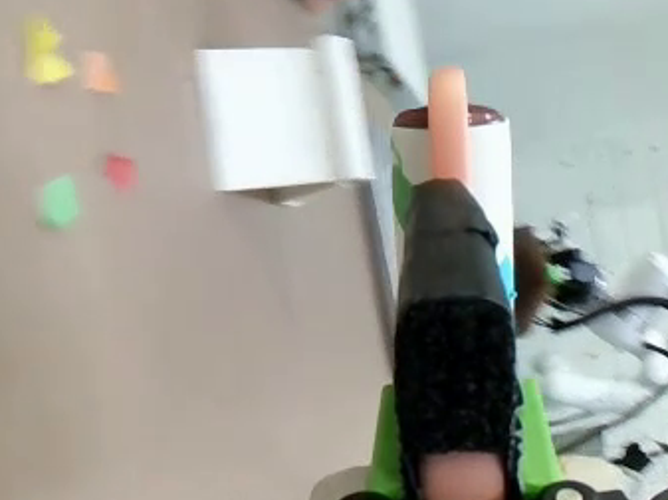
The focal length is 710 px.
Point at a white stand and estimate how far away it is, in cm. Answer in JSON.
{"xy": [286, 116], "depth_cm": 50.3}
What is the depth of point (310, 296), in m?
0.637
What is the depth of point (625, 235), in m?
4.190
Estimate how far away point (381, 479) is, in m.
0.116
